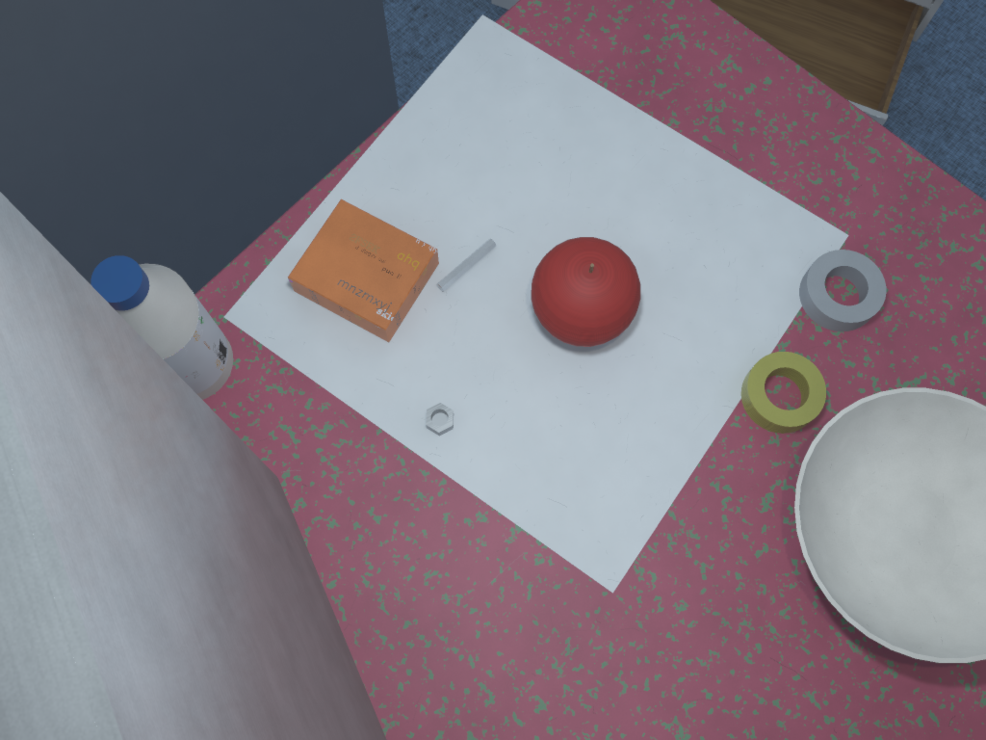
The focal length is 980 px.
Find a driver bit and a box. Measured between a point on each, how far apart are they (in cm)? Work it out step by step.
Driver bit: at (466, 265), depth: about 74.1 cm
Box: at (364, 270), depth: about 71.6 cm
Gap in the image plane: about 7.4 cm
Depth gap = 74.1 - 71.6 = 2.5 cm
Total distance = sqrt(gap in the image plane^2 + depth gap^2) = sqrt(7.4^2 + 2.5^2) = 7.8 cm
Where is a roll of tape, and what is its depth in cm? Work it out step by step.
Pixel: (799, 376)
Edge pixels: (754, 421), (812, 363)
Size in pixels = sqrt((812 - 754)^2 + (421 - 363)^2) = 82 px
Real size: about 6.0 cm
Depth = focal length * real size / size in pixels = 980 * 6.0 / 82 = 71.7 cm
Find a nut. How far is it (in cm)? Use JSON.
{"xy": [439, 409], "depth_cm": 70.4}
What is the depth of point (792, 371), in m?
0.71
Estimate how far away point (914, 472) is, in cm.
69.6
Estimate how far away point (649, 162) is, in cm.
77.7
